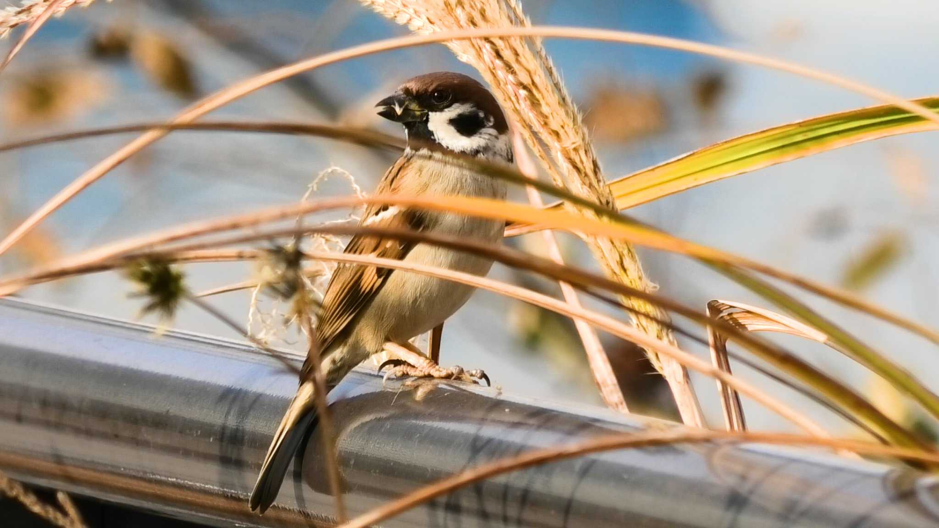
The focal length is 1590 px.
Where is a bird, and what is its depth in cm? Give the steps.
Location: (403, 293)
Endpoints: (264, 511), (482, 86)
Span in the image = √((482 − 264)² + (511 − 86)²) = 478 px
True span ≈ 13.0 cm
Distance from the camera = focal length × true span / span in the image = 1590 × 13.0 / 478 = 43.2 cm
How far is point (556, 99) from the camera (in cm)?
31.9
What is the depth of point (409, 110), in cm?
45.9
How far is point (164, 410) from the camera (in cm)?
28.8
